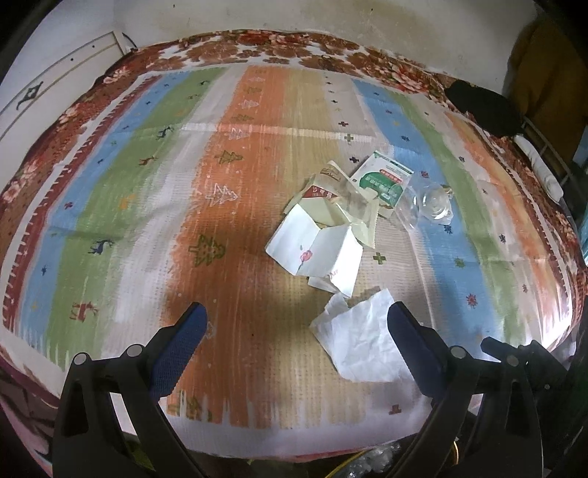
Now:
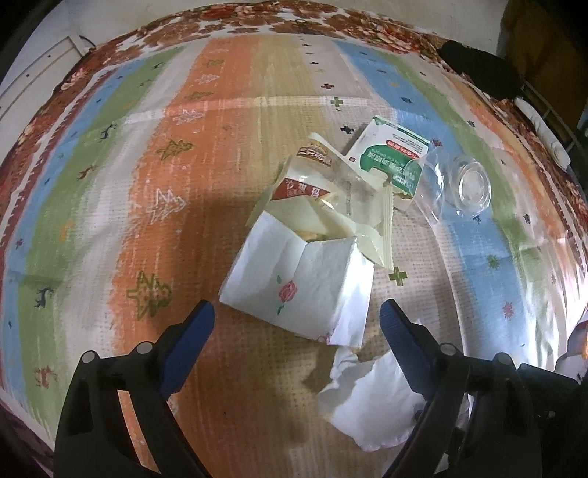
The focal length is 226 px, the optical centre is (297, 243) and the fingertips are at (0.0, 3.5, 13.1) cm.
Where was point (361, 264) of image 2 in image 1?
[353, 243]
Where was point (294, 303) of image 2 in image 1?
[309, 262]
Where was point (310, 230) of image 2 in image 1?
[323, 222]
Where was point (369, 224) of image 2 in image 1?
[361, 220]
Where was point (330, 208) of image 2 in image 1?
[337, 206]
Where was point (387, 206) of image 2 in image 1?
[374, 211]
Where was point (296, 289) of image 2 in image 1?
[311, 255]
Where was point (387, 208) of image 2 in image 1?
[374, 212]
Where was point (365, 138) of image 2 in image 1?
[365, 167]
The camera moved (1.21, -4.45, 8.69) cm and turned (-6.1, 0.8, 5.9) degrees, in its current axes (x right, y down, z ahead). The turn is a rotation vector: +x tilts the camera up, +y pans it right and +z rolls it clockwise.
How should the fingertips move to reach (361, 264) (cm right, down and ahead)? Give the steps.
In image 1: (353, 243)
Lens distortion: small
With the camera's turn undone = (353, 243) rotated by (6.1, -0.8, -5.9) degrees = (349, 213)
Disparity in y = 213 - 264 = -51 px
Pixels from centre = 213 - 243 = -30 px
Depth = (focal length * move down - pixels from centre * move ahead) / disparity = (226 * (-4.45) - (-30) * 8.69) / (-51) = (-1005.7 - (-260.7)) / (-51) = -745 / (-51) = 14.6 cm
Right of the camera ~ 4.3 cm
Down from the camera ~ 1.5 cm
From the fingertips = (right, down, depth) - fingertips = (4.3, 1.5, 14.6) - (0.0, 3.5, 13.1) = (4.3, -2.0, 1.5) cm
Would closing now pinch that exact spot? no
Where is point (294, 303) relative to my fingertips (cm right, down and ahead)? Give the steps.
In image 1: (309, 262)
Lens distortion: small
With the camera's turn undone = (309, 262) rotated by (6.1, -0.8, -5.9) degrees = (306, 237)
Disparity in y = 237 - 303 = -66 px
Pixels from centre = 237 - 243 = -6 px
Depth = (focal length * move down - pixels from centre * move ahead) / disparity = (226 * (-4.45) - (-6) * 8.69) / (-66) = (-1005.7 - (-52.14)) / (-66) = -953.56 / (-66) = 14.4 cm
Right of the camera = (x - centre x) * depth / focal length = (294 - 297) * 14.4 / 226 = -0.2 cm
Down from the camera = (y - centre y) * depth / focal length = (303 - 243) * 14.4 / 226 = 3.8 cm
From the fingertips = (right, down, depth) - fingertips = (-0.2, 3.8, 14.4) - (0.0, 3.5, 13.1) = (-0.2, 0.3, 1.3) cm
Would closing now pinch that exact spot? maybe
